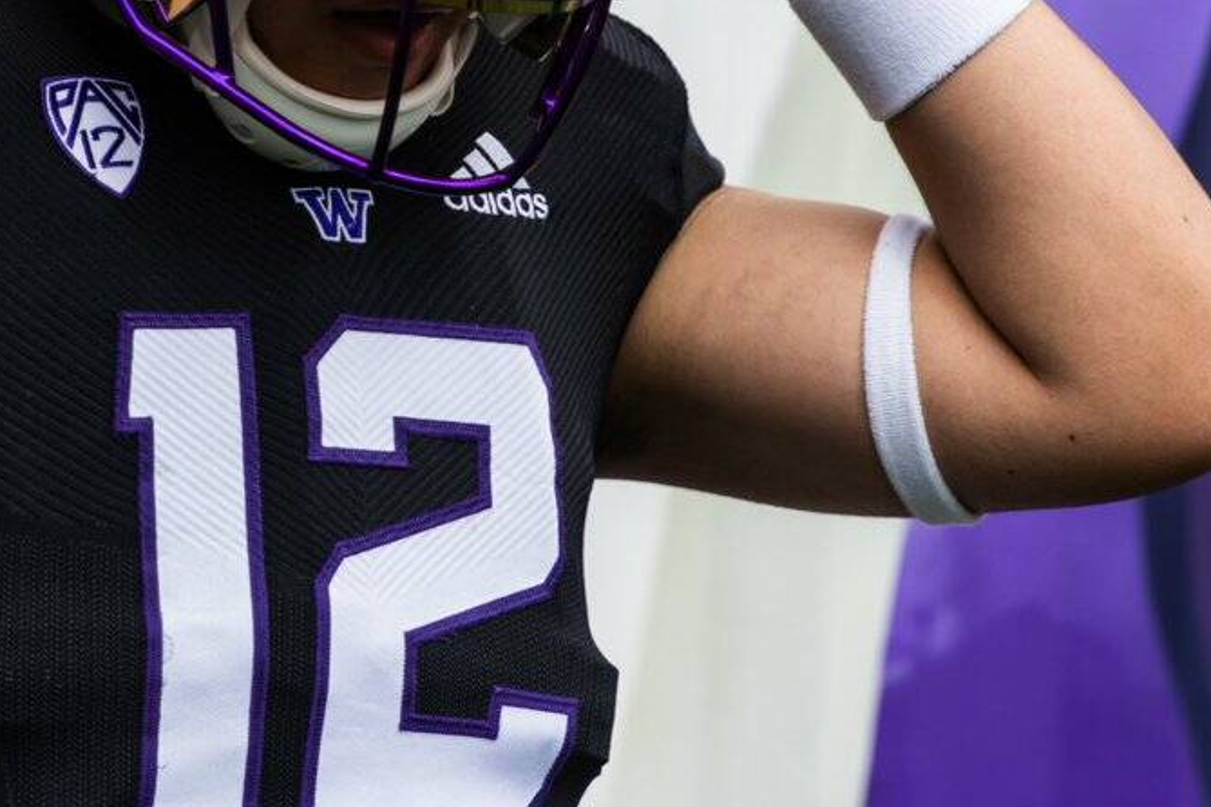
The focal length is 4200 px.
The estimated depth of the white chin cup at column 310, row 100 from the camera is 148.3 cm.
